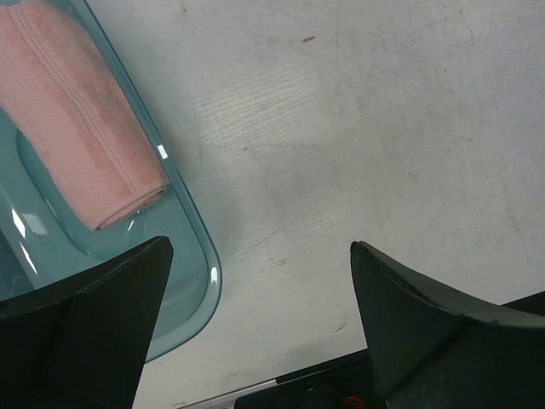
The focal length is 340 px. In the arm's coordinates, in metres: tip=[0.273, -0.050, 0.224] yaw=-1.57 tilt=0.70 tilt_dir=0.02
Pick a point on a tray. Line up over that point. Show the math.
Tray: pixel (183, 204)
Going straight down, the gripper lands at: (273, 186)
Error right in the picture ~ -0.082 m
Error up in the picture ~ -0.011 m
Picture right, in the arm's axes = (cos(yaw), sin(yaw)) = (cos(-1.57), sin(-1.57)) = (0.001, -1.000)
Picture up, in the arm's axes = (-sin(yaw), cos(yaw)) = (1.000, 0.001)
Move = error right * picture right + error up * picture up = -0.082 * (0.001, -1.000) + (-0.011) * (1.000, 0.001) = (-0.011, 0.082) m
New position = tip + move = (0.273, -0.050) + (-0.011, 0.082) = (0.262, 0.032) m
Distance to move = sqrt((-0.011)**2 + 0.082**2) = 0.083 m
Lined up already (within 0.02 m)? 0.083 >= 0.02, so no
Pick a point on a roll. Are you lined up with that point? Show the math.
Roll: pixel (72, 128)
Going straight down, the gripper lands at: (273, 186)
Error right in the picture ~ -0.160 m
Error up in the picture ~ 0.058 m
Picture right, in the arm's axes = (cos(yaw), sin(yaw)) = (cos(-1.57), sin(-1.57)) = (0.001, -1.000)
Picture up, in the arm's axes = (-sin(yaw), cos(yaw)) = (1.000, 0.001)
Move = error right * picture right + error up * picture up = -0.160 * (0.001, -1.000) + 0.058 * (1.000, 0.001) = (0.058, 0.160) m
New position = tip + move = (0.273, -0.050) + (0.058, 0.160) = (0.331, 0.110) m
Distance to move = sqrt(0.058**2 + 0.160**2) = 0.170 m
Lined up (within 0.02 m)? 0.170 >= 0.02, so no
